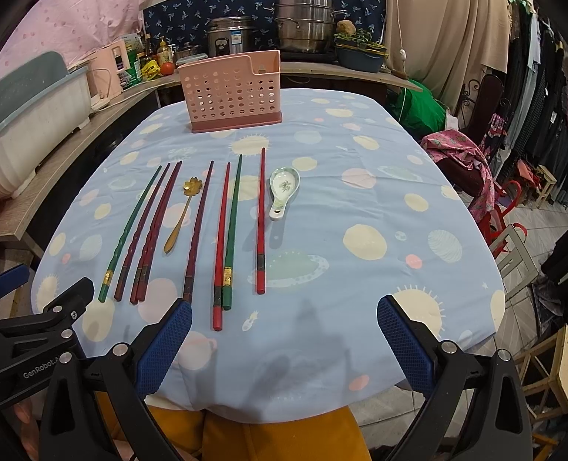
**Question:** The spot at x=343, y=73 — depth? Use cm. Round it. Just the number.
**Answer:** 71

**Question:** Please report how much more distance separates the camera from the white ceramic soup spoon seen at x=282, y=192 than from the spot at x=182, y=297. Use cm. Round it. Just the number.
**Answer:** 8

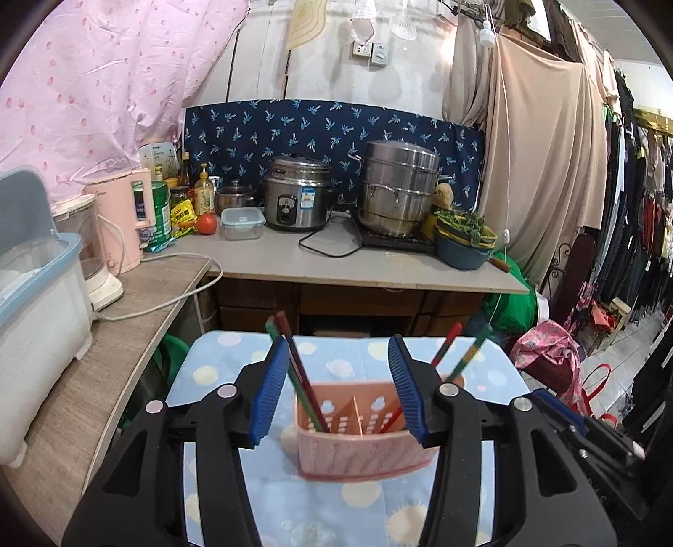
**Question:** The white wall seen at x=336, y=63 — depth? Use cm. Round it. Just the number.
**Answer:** 94

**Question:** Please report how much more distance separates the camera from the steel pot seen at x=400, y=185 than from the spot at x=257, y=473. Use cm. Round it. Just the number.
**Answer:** 53

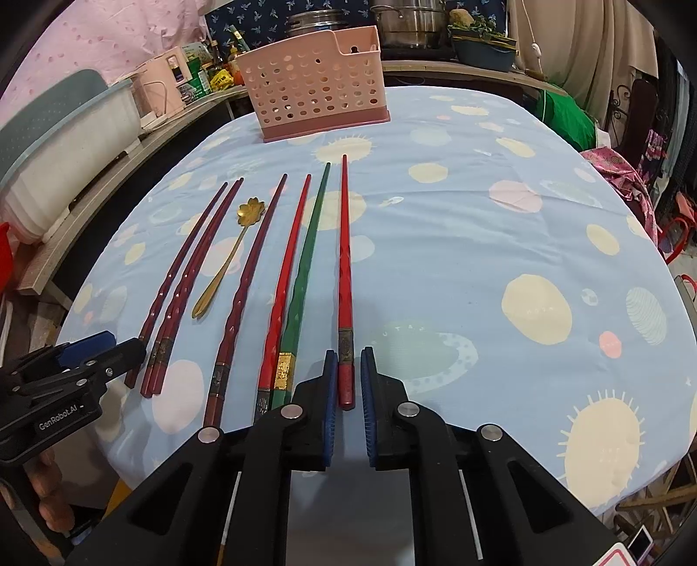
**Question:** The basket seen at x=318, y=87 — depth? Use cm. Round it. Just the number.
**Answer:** 27

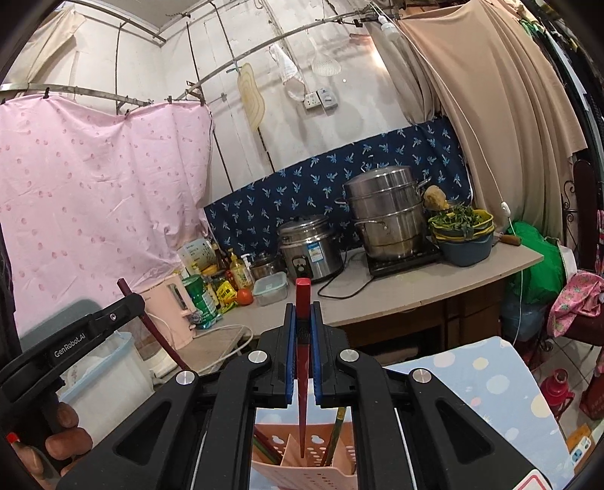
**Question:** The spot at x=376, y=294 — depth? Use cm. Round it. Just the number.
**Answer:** 72

